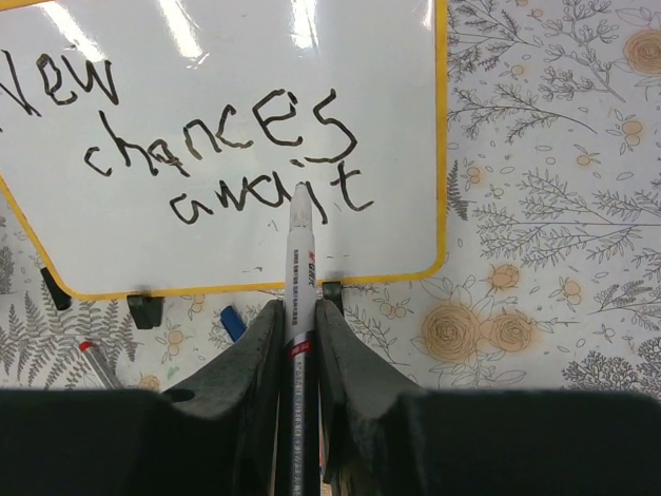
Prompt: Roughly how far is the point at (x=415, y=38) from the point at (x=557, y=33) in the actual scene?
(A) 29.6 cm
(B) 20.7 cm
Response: B

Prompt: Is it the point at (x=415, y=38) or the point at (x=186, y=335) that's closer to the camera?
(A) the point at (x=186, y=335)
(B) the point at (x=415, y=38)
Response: B

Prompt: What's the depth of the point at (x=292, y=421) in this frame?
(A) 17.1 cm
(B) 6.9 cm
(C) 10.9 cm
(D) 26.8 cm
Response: C

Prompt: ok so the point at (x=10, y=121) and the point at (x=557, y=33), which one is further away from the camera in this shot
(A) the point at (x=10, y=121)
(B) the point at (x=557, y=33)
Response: B

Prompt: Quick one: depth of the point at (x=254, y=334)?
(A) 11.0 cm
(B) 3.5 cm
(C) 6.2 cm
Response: A

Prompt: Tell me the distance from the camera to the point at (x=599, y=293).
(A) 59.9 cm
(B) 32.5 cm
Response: B

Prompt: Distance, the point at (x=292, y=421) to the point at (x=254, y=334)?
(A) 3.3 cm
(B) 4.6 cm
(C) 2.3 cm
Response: C

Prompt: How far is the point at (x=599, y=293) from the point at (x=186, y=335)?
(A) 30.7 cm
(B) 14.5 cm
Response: A

